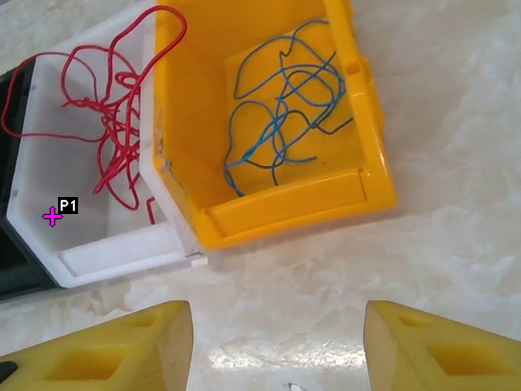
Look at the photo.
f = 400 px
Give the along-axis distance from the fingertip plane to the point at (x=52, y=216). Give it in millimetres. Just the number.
171

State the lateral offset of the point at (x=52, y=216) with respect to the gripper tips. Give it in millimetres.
159 to the left

